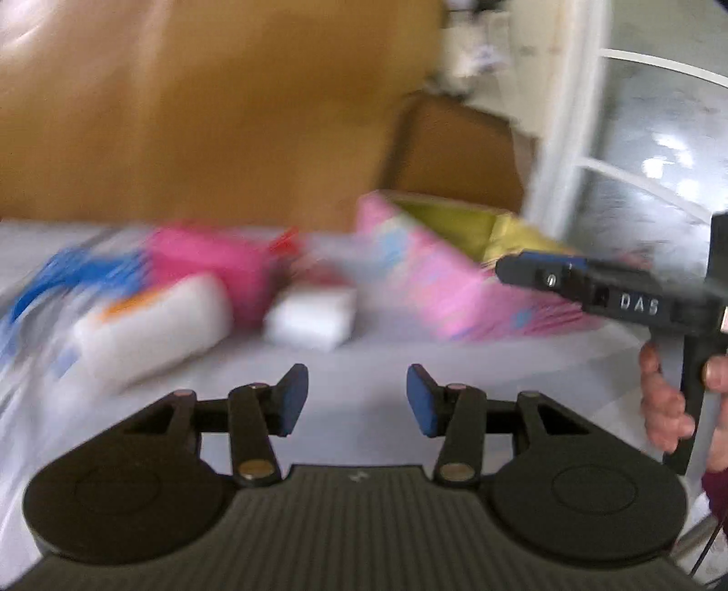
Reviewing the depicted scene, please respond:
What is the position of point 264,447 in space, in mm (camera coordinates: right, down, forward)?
(-20, 34, 68)

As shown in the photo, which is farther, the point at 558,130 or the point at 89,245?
the point at 558,130

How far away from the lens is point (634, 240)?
1.615 ft

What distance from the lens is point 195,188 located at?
17.30 inches

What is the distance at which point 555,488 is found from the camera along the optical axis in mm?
49

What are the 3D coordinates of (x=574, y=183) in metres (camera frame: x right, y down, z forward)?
(0.480, -0.241, 0.603)

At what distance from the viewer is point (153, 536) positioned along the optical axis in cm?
3.8

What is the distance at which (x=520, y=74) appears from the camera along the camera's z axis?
0.53 m

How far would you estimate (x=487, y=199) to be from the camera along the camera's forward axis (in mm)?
626

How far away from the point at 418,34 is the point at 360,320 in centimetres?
45.4

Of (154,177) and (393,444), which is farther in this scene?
(154,177)

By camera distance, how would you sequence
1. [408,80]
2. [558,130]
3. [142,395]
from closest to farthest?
1. [142,395]
2. [408,80]
3. [558,130]

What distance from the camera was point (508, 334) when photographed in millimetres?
329

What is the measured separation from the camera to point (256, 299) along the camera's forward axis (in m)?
0.27

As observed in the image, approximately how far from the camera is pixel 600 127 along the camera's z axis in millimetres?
520

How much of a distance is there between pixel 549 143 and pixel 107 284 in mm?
811

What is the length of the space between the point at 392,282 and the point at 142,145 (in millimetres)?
391

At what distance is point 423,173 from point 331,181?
0.16 metres

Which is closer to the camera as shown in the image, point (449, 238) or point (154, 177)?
point (154, 177)

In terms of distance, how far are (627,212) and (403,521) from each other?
724mm

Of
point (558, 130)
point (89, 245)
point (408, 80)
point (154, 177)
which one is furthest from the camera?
point (558, 130)

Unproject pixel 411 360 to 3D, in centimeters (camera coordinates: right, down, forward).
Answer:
(4.6, 5.6, 27.6)

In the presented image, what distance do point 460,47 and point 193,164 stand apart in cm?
47.9
